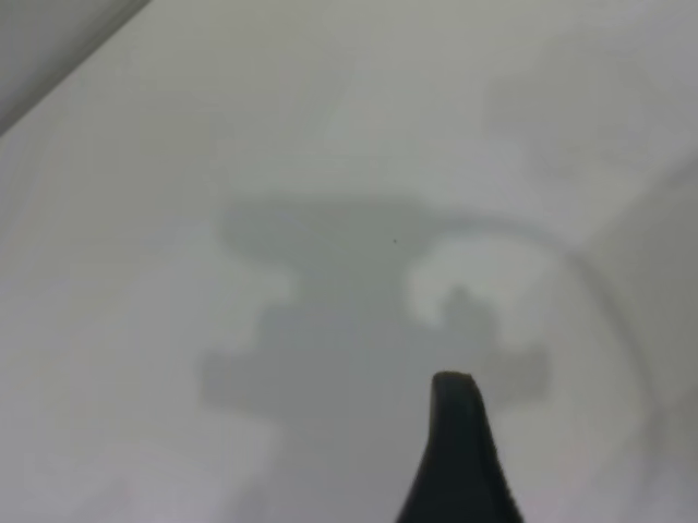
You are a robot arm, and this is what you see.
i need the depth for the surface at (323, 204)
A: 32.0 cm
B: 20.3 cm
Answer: A
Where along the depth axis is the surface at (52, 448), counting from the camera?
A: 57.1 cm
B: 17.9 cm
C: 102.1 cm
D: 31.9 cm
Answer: D
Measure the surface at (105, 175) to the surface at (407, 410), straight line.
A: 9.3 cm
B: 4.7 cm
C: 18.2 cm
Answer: C
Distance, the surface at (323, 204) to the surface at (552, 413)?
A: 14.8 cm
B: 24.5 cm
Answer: A
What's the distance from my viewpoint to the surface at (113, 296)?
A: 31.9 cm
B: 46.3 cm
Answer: A
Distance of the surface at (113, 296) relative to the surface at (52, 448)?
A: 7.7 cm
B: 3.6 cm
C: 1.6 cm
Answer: A
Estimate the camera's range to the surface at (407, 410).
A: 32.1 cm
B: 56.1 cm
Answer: A
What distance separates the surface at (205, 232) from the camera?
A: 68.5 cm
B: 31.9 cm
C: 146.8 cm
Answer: B
